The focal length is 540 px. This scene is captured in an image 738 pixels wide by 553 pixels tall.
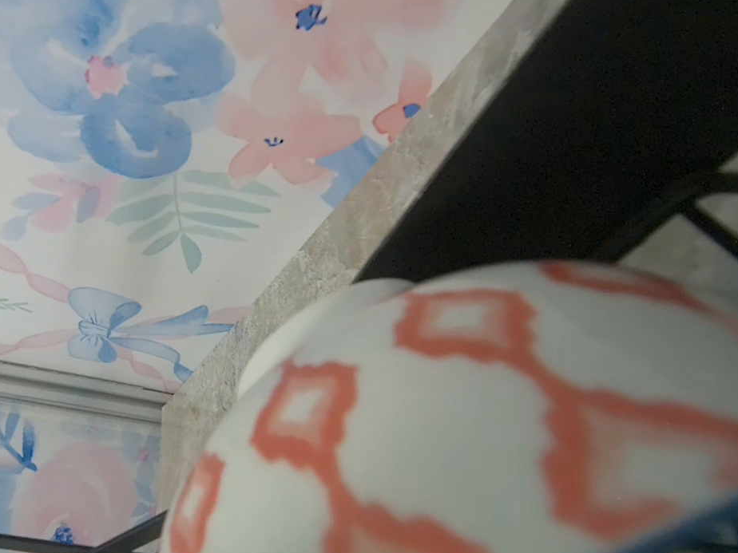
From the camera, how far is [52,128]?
0.257 m

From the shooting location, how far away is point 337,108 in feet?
0.915

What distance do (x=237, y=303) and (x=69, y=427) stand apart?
0.268 m

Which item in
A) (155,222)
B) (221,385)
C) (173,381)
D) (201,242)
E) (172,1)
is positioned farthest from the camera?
(173,381)

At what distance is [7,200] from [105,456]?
0.330 metres

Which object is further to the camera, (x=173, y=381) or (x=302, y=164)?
(x=173, y=381)

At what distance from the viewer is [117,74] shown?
0.785 feet

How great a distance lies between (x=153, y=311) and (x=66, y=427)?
0.209 meters

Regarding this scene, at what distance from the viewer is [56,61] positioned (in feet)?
0.745

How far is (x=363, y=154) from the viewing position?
0.307 metres

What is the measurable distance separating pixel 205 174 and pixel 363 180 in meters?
0.089

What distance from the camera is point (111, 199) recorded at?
12.04 inches

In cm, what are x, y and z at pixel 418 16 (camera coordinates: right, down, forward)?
(1.7, -10.1, 24.8)

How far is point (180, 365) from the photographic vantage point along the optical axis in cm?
50.8

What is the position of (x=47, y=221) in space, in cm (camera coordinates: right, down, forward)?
(-21.1, -3.6, 31.5)

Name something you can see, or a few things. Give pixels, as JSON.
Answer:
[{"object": "patterned bowl", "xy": [442, 475]}]

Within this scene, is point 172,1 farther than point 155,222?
No

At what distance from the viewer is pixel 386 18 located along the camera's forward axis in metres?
0.246
